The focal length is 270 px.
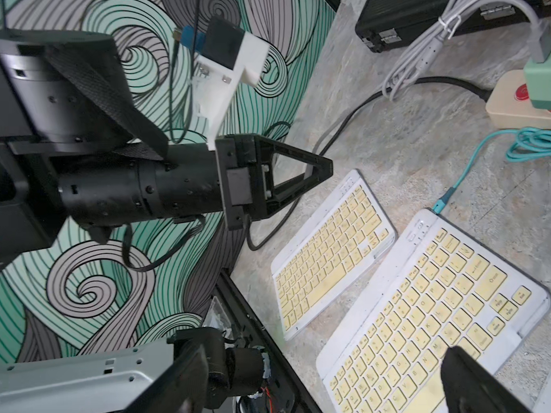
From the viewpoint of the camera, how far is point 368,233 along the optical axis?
0.359m

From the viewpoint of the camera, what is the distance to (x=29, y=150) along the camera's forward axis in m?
0.193

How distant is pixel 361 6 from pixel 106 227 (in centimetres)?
64.3

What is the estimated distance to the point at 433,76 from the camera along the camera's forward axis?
1.133 feet

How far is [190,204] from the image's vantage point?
0.743 feet

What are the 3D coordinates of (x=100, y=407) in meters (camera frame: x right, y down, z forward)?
(-0.191, 0.210, 0.335)

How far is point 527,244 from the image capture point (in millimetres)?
206

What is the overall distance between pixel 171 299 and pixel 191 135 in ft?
1.196

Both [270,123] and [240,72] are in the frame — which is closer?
[240,72]

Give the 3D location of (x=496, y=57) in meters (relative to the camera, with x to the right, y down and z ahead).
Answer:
(0.265, -0.168, 0.283)

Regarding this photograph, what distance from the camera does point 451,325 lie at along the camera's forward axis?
0.236 meters

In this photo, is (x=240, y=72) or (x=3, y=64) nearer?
(x=3, y=64)

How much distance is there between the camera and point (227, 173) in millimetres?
202

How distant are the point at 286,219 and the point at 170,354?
28.2 cm

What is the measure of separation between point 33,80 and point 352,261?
341 millimetres

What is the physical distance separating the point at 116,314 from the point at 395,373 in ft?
1.982

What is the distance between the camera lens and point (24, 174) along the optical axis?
0.195m

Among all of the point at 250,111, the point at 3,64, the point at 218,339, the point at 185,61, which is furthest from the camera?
the point at 250,111

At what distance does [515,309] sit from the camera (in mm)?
197

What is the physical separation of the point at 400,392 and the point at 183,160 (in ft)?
0.959

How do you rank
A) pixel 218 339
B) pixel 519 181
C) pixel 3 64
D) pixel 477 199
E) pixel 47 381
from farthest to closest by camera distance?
pixel 218 339 → pixel 47 381 → pixel 477 199 → pixel 519 181 → pixel 3 64

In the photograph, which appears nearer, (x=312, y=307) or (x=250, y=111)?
(x=312, y=307)

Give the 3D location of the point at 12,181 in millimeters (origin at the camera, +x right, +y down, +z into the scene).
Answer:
(-159, -14, 196)
